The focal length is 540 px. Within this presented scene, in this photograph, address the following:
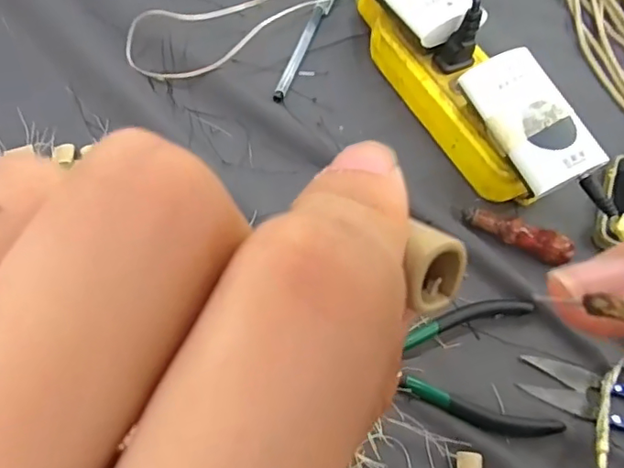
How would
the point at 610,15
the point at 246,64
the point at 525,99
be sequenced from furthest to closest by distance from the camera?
the point at 610,15 → the point at 246,64 → the point at 525,99

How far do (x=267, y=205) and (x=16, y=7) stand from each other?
0.897ft

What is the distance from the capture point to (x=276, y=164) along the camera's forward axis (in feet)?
1.22

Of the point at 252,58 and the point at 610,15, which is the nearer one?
the point at 252,58

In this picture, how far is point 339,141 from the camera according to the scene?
0.39m

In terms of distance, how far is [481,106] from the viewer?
341 millimetres

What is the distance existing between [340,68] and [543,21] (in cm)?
17.9

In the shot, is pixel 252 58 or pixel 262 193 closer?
pixel 262 193

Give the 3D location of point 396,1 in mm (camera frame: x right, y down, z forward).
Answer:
(58, -164, 380)

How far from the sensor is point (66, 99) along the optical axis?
0.39m

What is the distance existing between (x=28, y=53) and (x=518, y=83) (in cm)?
35.3

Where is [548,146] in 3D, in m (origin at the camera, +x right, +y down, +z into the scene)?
(0.139, -0.053, 0.328)

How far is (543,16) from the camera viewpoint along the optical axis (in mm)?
464

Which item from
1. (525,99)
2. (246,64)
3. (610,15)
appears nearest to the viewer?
(525,99)

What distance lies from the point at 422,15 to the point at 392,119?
7.3 cm

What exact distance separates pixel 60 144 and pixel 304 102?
0.583ft

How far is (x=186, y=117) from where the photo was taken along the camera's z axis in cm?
39.1

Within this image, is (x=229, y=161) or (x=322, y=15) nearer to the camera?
(x=229, y=161)

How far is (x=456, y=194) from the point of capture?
1.240 feet

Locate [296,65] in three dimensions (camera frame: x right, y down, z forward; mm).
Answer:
(-13, -131, 414)

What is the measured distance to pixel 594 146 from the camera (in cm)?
33.5

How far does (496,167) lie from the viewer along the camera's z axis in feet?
1.16

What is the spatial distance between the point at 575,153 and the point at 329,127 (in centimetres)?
15.9
